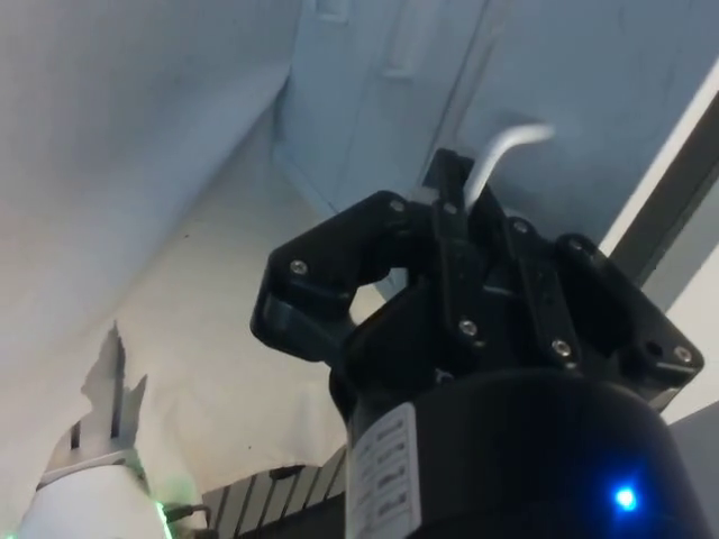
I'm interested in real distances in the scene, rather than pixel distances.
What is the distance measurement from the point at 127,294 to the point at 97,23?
0.758 ft

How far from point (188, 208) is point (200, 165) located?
0.121 ft

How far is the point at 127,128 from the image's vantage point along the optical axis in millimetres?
486

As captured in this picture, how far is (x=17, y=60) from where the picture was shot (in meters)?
0.421

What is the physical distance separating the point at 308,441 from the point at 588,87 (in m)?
0.726

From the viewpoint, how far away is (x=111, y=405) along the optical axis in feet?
2.252

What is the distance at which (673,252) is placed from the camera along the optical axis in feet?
0.932

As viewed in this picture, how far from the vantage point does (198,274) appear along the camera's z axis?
2.031 feet

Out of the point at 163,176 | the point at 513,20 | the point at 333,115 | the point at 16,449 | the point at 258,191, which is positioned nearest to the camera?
the point at 513,20

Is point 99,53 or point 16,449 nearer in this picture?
point 99,53

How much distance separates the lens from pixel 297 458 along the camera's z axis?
37.20 inches

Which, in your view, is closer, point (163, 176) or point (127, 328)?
point (163, 176)

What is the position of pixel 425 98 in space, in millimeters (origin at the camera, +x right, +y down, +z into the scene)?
(37, -107, 398)

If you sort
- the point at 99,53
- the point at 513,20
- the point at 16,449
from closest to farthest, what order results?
the point at 513,20 → the point at 99,53 → the point at 16,449

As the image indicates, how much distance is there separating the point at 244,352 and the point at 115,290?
197mm

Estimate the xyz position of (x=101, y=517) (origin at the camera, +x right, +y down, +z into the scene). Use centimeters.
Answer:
(-25.6, 23.2, 67.8)

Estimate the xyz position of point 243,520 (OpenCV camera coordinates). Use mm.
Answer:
(-176, 354, 1018)

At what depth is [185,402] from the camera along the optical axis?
29.08 inches

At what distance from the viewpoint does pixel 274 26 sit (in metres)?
0.494

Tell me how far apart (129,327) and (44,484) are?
8.03 inches

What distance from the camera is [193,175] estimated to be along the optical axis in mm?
524

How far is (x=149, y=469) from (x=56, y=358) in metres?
0.180

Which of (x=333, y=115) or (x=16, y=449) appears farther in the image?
(x=16, y=449)
